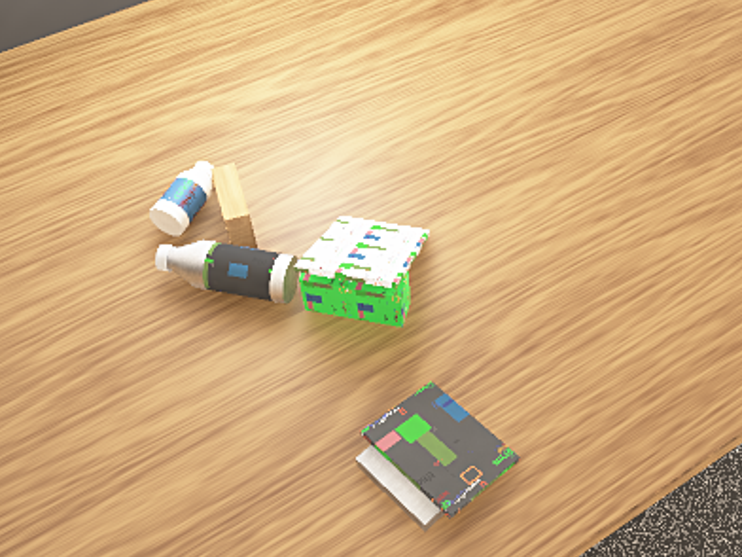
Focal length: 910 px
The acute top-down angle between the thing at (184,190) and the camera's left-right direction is 65 deg.
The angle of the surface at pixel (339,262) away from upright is 62 deg.
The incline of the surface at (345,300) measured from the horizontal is 90 deg.
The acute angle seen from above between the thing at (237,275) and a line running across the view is 15 deg.
